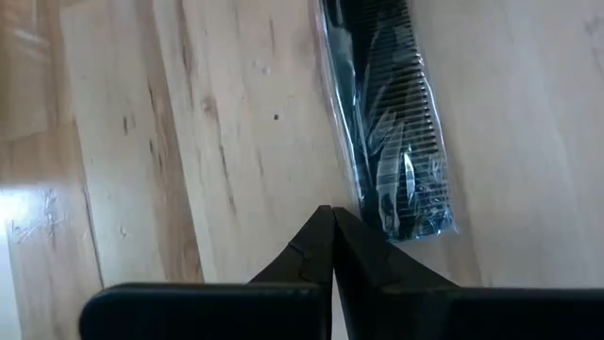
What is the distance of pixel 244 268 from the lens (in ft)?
0.330

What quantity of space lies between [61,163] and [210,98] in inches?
2.36

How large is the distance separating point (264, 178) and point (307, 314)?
70 mm

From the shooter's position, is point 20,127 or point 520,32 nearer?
point 520,32

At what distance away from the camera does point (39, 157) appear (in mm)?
110

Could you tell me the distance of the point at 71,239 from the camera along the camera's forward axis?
108mm

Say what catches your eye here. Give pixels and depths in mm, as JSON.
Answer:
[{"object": "wrapped comb", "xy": [396, 123], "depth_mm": 95}]

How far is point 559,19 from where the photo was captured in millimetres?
85

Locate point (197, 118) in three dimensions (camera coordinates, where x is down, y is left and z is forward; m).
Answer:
(-0.019, 0.036, 0.105)

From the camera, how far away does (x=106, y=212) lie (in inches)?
4.23

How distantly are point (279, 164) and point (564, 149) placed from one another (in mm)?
85

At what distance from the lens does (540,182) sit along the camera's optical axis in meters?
0.088

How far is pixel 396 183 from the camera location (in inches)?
3.74

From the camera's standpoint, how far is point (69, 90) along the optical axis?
10.8 cm

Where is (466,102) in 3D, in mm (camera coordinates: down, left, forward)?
(-21, -49, 92)

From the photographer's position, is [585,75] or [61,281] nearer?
[585,75]

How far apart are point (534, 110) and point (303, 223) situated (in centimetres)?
7.7

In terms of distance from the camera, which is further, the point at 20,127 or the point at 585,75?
the point at 20,127
